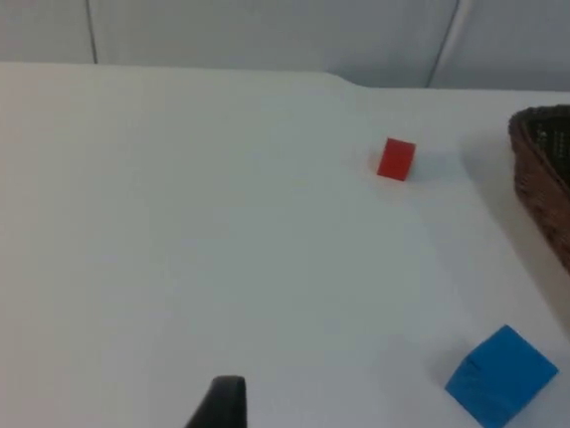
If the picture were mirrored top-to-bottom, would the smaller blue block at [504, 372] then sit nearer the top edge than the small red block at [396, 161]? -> Yes.
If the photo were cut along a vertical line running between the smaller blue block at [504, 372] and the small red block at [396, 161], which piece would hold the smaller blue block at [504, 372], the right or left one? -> Right.
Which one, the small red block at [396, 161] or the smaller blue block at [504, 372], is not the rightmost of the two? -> The small red block.
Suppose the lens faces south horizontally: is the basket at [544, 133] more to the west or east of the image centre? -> West.
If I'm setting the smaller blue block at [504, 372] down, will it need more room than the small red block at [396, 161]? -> Yes.
